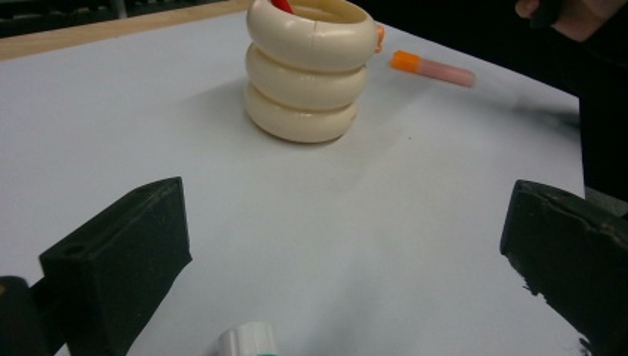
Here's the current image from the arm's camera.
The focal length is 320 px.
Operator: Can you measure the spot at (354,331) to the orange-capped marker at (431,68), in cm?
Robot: 37.9 cm.
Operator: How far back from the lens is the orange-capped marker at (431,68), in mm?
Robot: 436 mm.
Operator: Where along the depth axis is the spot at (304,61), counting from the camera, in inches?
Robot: 8.9 in.
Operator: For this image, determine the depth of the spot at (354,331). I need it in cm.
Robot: 16.7 cm.
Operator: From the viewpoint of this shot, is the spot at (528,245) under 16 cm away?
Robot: Yes.
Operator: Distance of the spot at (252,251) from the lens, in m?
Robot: 0.192 m.
